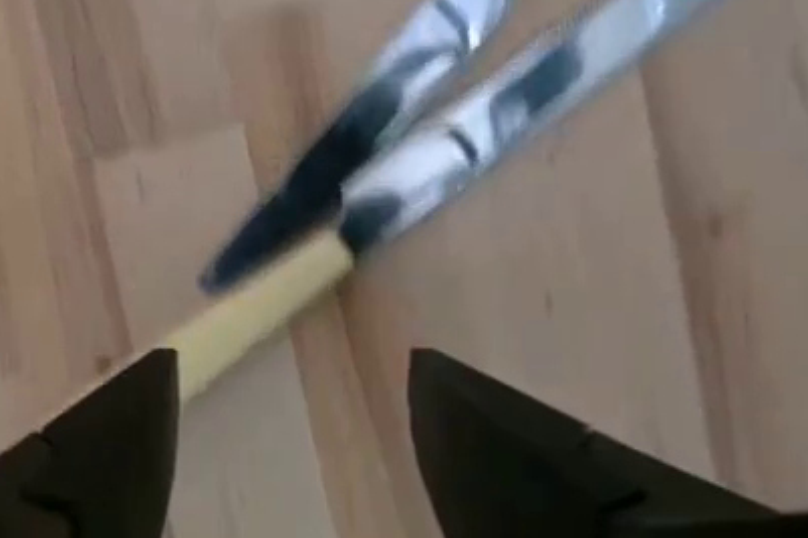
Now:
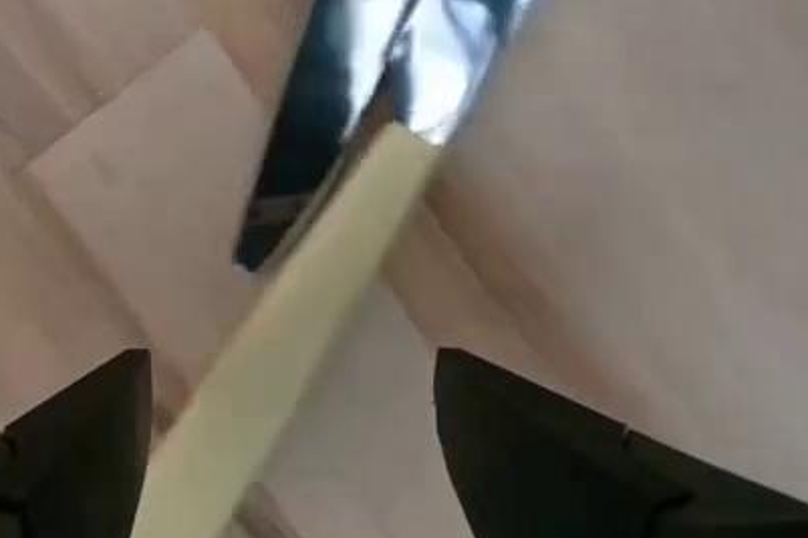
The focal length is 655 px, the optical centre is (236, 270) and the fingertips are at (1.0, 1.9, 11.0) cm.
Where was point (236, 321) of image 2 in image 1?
[179, 323]
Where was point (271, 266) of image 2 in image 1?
[217, 297]
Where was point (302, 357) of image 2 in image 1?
[213, 364]
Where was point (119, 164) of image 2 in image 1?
[152, 191]
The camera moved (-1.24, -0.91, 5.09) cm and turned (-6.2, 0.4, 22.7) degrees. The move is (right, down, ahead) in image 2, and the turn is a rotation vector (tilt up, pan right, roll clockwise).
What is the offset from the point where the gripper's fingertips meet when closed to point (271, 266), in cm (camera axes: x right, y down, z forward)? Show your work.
Same point in image 1: (217, 297)
Lens distortion: small
Without the rotation = (217, 297) rotated by (6.2, -0.4, -22.7) degrees = (211, 234)
Disparity in x = 211 − 271 = -60 px
Pixels from centre = 211 − 236 = -25 px
Depth = (focal length × move right − pixels from centre × move ahead) / disparity = (655 × (-1.24) − (-25) × 5.09) / (-60) = (-812.2 − (-127.25)) / (-60) = -684.95 / (-60) = 11.4 cm
Right of the camera = (x − centre x) × depth / focal length = (271 − 236) × 11.4 / 655 = 0.6 cm
Down from the camera = (y − centre y) × depth / focal length = (266 − 270) × 11.4 / 655 = -0.1 cm
Offset = (right, down, depth) − fingertips = (0.6, -0.1, 11.4) − (1.0, 1.9, 11.0) = (-0.4, -2.0, 0.4) cm
Between the fingers? maybe
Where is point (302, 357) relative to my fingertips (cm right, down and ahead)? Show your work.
Same point in image 1: (213, 364)
Lens distortion: small
Without the rotation = (213, 364) rotated by (6.2, -0.4, -22.7) degrees = (233, 297)
Disparity in x = 233 − 302 = -69 px
Pixels from centre = 233 − 236 = -3 px
Depth = (focal length × move right − pixels from centre × move ahead) / disparity = (655 × (-1.24) − (-3) × 5.09) / (-69) = (-812.2 − (-15.27)) / (-69) = -796.93 / (-69) = 11.5 cm
Right of the camera = (x − centre x) × depth / focal length = (302 − 236) × 11.5 / 655 = 1.2 cm
Down from the camera = (y − centre y) × depth / focal length = (357 − 270) × 11.5 / 655 = 1.5 cm
Offset = (right, down, depth) − fingertips = (1.2, 1.5, 11.5) − (1.0, 1.9, 11.0) = (0.2, -0.4, 0.5) cm
Between the fingers? maybe
